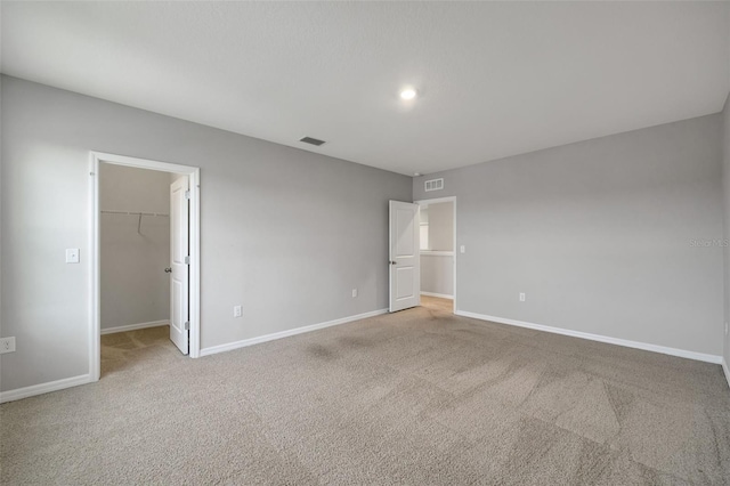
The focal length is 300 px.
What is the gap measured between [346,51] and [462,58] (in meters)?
0.82

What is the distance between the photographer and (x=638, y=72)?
2318mm

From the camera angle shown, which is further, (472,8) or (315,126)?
(315,126)

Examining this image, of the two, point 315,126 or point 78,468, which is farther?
point 315,126

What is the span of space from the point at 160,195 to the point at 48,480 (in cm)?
403

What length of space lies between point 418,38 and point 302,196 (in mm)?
2681

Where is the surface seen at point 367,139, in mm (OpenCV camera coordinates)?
(36, -1308, 3834)

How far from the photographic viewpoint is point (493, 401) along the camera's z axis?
7.79 feet

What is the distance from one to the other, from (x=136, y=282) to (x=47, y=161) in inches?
95.2

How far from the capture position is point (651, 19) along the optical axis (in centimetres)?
179

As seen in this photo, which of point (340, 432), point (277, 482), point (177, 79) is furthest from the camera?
point (177, 79)

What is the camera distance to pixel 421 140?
12.7 ft

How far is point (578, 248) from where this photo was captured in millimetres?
3947

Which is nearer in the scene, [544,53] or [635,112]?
[544,53]

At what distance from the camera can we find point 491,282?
4824mm

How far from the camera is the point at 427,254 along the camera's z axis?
731cm

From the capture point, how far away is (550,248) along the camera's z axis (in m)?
4.20

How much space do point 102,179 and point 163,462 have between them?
4.17 meters

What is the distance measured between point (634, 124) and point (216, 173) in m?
4.73

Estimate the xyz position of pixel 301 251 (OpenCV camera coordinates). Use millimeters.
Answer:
(-886, 120, 4234)

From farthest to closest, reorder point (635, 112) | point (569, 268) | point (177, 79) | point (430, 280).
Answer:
point (430, 280) > point (569, 268) > point (635, 112) > point (177, 79)

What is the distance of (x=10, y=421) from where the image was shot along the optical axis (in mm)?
2105

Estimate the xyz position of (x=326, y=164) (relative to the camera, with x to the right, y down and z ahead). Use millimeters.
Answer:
(-572, -1170, 4531)
